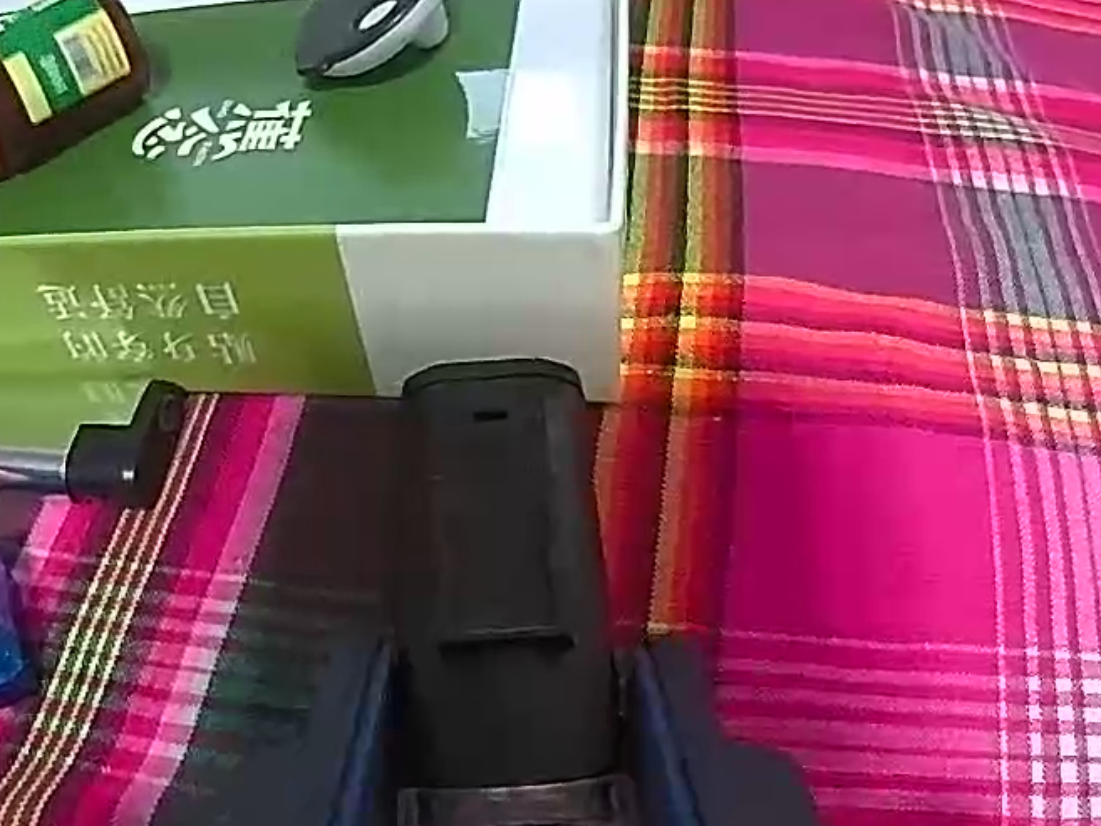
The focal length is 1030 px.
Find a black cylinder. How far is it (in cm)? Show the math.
Pixel: (505, 577)
Edges: (394, 619), (607, 618)
Size in pixels = sqrt((607 - 394)^2 + (619 - 618)^2) = 213 px
Physical size: about 2.5 cm
Depth = focal length * physical size / size in pixels = 1030 * 2.5 / 213 = 12.1 cm
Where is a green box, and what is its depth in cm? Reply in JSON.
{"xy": [242, 309], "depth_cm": 14.7}
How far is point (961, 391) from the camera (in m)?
0.154
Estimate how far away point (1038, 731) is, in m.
0.118
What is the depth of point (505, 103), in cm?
20.8
